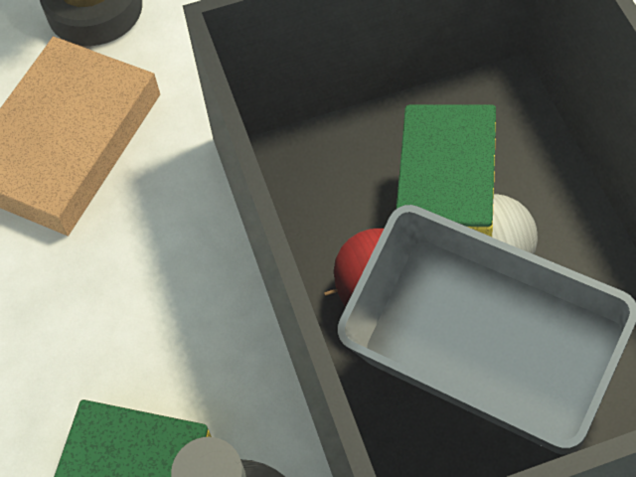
<question>Report the depth value at the sponge @ (449,162). Measure in cm.</question>
<answer>73.5 cm.</answer>
<question>What depth does the camera see the bin @ (489,327) at in cm?</question>
<answer>69.1 cm.</answer>
<question>Out of pixel (57,18) and pixel (528,239), which is closer in?</question>
<answer>Pixel (528,239).</answer>
<question>Report the depth value at pixel (497,389). Measure in cm.</question>
<answer>67.9 cm.</answer>
